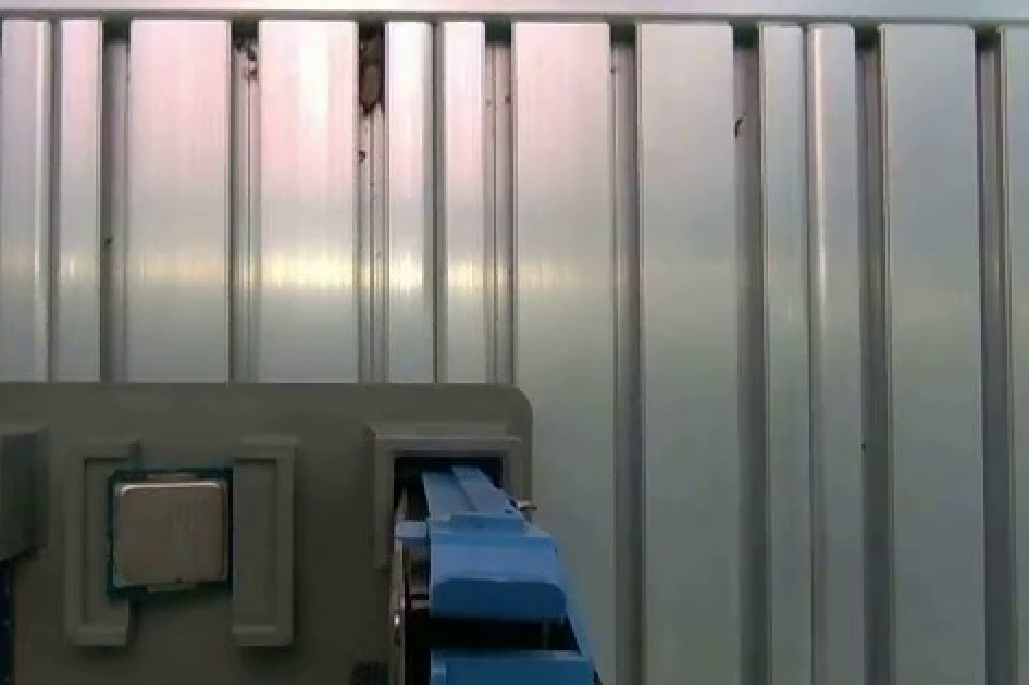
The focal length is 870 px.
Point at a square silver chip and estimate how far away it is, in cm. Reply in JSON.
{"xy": [170, 514], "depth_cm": 24.9}
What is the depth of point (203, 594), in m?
0.26
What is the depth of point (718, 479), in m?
0.27
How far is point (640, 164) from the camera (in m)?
0.27
